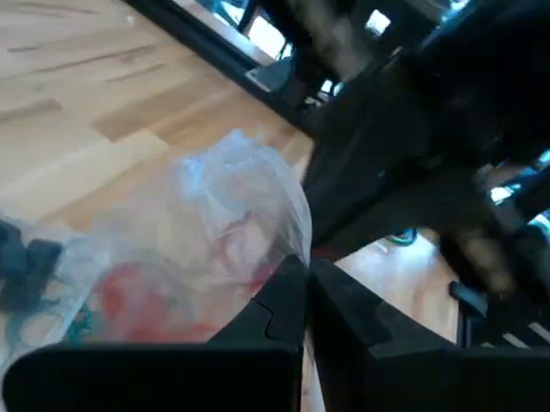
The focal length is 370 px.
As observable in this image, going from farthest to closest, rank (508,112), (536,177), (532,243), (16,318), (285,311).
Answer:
1. (536,177)
2. (16,318)
3. (532,243)
4. (508,112)
5. (285,311)

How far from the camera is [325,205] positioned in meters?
0.136

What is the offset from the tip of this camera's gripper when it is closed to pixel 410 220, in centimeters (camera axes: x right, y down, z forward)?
(4.6, -1.4, 3.5)

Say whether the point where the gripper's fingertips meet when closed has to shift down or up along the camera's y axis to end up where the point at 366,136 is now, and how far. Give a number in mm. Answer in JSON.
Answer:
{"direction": "up", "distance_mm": 45}

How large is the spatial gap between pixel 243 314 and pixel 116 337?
226 mm

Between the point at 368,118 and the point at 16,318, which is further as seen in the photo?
the point at 16,318

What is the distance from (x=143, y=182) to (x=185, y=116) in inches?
5.72

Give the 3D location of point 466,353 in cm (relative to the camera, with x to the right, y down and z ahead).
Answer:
(1.8, 1.4, 3.5)

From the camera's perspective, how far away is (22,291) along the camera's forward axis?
25.0 cm

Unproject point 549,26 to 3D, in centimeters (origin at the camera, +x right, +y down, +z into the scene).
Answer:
(8.4, -5.5, 11.6)

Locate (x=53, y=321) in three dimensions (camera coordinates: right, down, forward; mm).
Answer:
(-155, 80, 250)

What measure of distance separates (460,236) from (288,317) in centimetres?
13.8

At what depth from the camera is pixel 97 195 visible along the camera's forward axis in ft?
1.125

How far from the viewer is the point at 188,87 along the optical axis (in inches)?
21.20

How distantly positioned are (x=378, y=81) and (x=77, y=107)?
0.383m

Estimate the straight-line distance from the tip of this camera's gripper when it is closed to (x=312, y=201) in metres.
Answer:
0.037

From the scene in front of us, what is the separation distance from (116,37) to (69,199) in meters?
0.327

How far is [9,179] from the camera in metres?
0.311

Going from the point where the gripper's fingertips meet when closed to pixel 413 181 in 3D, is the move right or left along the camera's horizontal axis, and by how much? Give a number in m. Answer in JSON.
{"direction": "right", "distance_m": 0.046}

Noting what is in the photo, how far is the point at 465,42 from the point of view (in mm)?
129

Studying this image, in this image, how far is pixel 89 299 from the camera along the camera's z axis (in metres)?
0.271

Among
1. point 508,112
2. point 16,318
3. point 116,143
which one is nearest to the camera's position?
point 508,112

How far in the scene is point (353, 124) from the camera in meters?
0.144

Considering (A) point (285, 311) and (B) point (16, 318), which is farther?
(B) point (16, 318)

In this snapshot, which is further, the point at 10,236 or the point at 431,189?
the point at 10,236

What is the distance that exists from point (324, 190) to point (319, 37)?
0.069 m

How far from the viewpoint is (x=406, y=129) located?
0.137 meters
